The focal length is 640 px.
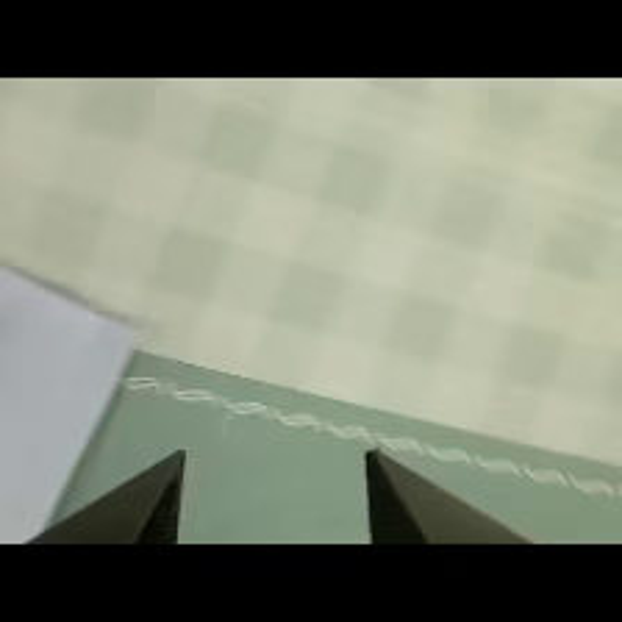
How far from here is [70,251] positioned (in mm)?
383

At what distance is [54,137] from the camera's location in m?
0.37

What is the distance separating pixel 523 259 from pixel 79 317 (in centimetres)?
28.2

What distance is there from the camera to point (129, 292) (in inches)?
15.32

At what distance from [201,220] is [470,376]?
0.652ft

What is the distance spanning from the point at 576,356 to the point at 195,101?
0.956ft

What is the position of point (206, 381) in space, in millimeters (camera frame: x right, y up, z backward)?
(-40, -22, -399)

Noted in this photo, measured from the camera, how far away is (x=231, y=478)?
40.6 centimetres

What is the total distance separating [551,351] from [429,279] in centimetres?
9.5

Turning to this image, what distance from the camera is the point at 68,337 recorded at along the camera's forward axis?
0.39 metres

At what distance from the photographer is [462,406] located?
414 mm

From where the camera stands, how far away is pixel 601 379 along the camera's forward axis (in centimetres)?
42.1

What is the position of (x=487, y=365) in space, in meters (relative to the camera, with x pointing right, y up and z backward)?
(0.141, -0.012, -0.413)

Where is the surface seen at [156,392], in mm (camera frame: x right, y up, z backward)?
(-71, -29, -397)

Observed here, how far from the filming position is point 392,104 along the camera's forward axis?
0.39 meters

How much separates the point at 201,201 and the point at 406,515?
274 mm

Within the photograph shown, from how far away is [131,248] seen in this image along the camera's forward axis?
1.267 feet

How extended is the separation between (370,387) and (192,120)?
0.20m
